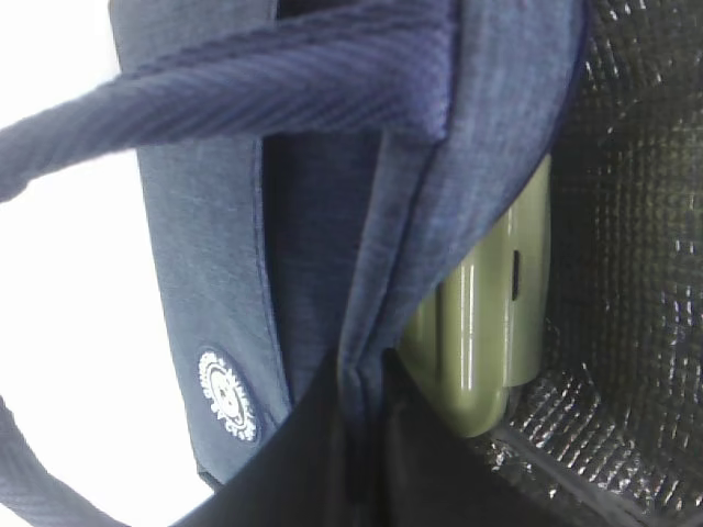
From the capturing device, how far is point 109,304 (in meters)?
0.266

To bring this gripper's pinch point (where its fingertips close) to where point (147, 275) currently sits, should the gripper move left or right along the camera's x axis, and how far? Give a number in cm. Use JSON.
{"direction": "left", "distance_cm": 10.4}

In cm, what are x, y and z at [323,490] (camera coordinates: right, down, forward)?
(-0.4, 3.1, 6.8)

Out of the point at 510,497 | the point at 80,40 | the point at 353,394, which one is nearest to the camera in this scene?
the point at 510,497

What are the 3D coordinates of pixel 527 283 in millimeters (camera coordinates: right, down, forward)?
(78, 17, 240)

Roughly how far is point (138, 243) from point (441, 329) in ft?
0.498

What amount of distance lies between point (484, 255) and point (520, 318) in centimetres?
3.5

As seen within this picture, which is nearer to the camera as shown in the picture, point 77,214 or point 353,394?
point 353,394

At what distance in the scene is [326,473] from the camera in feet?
0.237

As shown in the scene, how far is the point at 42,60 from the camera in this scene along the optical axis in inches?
9.04

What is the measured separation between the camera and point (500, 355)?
244mm

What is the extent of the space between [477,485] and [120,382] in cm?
24.9

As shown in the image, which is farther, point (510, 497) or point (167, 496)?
point (167, 496)

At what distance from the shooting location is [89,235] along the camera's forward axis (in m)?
0.255

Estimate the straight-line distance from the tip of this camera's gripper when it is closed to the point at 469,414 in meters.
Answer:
0.149

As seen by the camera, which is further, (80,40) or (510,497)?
(80,40)

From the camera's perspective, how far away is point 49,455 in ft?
0.872

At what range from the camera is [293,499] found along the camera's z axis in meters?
0.066

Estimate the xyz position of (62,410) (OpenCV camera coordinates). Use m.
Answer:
(-0.140, 0.080, 0.264)

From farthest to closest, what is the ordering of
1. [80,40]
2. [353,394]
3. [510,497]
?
1. [80,40]
2. [353,394]
3. [510,497]

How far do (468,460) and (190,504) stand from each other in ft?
0.927

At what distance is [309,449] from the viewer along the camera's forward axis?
0.078 meters

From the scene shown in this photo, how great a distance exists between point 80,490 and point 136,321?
0.091 meters

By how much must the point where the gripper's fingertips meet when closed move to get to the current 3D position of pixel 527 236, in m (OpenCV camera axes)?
(0.074, -0.036, 0.114)

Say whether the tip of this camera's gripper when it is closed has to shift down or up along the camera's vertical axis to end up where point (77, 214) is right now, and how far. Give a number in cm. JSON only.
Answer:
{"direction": "up", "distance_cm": 4.6}

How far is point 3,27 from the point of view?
220 mm

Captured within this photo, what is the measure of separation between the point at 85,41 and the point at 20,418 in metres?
0.176
